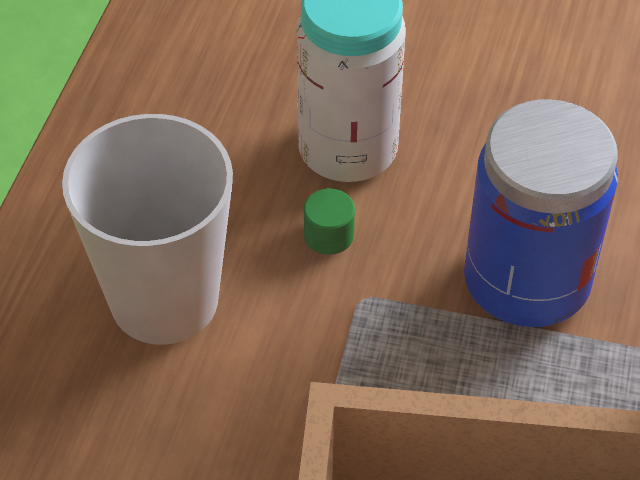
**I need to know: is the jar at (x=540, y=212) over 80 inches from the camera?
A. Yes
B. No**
B

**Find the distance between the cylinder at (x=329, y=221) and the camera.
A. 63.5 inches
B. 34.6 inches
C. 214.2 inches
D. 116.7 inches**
B

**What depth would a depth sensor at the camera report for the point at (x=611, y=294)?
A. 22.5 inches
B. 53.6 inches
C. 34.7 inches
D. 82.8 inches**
C

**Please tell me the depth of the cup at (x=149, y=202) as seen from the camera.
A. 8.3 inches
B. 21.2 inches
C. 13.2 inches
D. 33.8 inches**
D

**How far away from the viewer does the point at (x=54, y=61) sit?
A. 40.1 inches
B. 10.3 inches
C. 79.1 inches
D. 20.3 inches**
C

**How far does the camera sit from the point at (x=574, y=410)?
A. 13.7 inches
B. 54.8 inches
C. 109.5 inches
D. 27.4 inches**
D

